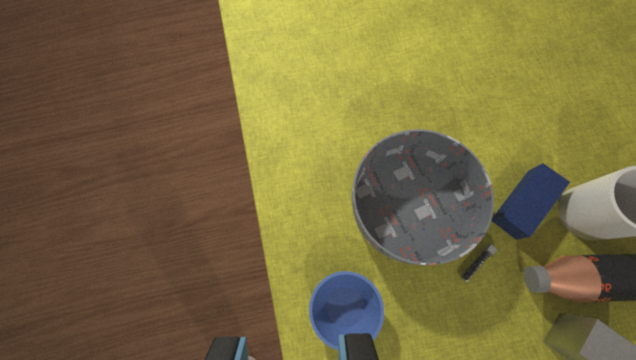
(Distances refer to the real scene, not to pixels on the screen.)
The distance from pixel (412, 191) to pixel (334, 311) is 19 cm.
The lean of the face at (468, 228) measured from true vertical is 6°.
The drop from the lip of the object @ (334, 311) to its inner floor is 4 cm.
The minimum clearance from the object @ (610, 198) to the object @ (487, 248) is 10 cm.
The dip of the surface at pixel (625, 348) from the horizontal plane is 0°.
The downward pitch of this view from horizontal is 74°.
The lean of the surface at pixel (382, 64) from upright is 90°.
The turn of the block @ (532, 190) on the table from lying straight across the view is 48°.
